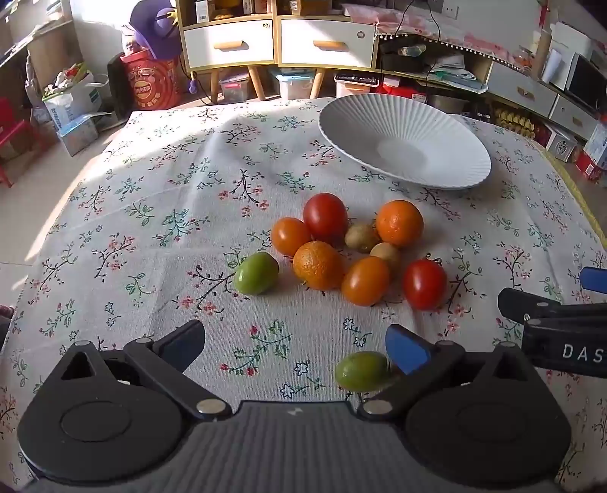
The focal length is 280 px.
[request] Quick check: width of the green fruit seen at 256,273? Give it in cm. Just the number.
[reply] 3.4
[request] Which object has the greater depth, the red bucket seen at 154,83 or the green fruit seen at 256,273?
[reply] red bucket
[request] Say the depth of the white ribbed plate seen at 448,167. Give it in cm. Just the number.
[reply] 26.7
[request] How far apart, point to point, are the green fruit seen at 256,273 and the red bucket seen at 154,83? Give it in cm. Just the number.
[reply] 122.5
